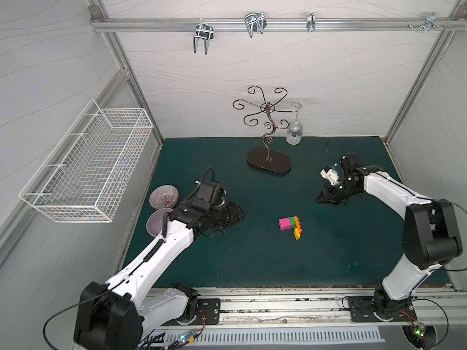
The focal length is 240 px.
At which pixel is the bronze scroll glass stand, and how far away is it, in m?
(263, 158), 1.129 m
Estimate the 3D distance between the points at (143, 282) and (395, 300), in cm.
62.1
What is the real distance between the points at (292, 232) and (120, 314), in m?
0.633
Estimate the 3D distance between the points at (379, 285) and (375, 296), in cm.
3.5
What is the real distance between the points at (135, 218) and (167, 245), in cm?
62.0
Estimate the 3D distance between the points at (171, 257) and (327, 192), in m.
0.520
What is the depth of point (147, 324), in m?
0.483
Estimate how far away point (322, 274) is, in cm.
82.2
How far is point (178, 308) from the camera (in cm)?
60.9
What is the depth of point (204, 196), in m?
0.631
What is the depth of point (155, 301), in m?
0.541
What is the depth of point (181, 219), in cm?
56.3
